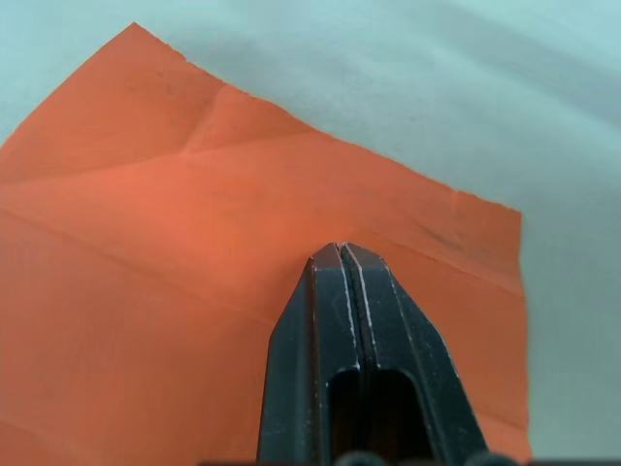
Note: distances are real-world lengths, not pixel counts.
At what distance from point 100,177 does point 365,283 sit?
7.8 centimetres

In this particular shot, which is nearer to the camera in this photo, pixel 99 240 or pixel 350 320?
pixel 350 320

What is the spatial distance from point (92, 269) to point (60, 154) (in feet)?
0.120

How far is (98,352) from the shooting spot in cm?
8.1

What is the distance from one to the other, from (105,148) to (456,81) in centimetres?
13.9

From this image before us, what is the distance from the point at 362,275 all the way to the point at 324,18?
5.46 inches

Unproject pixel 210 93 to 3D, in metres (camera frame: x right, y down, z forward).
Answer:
(-0.032, -0.045, 0.122)

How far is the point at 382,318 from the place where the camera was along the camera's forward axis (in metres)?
0.064

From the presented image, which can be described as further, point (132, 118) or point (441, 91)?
point (441, 91)

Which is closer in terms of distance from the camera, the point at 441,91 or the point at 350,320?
the point at 350,320

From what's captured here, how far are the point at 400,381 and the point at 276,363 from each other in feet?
0.063

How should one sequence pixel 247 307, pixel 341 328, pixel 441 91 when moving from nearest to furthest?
pixel 341 328 → pixel 247 307 → pixel 441 91

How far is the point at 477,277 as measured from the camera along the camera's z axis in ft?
0.356

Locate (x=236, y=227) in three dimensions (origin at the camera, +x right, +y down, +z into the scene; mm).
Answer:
(-20, -1, 102)

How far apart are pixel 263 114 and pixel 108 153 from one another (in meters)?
0.047

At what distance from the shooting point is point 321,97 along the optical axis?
0.460 feet

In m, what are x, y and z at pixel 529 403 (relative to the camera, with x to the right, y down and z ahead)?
(0.054, 0.042, 0.093)

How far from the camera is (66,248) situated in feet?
0.300

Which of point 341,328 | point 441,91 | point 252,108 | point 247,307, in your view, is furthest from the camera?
point 441,91

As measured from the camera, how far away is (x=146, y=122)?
0.368 feet

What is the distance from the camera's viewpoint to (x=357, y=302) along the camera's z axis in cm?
6.7

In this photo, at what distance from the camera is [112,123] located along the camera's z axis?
0.110 m

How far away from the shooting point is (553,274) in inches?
4.66
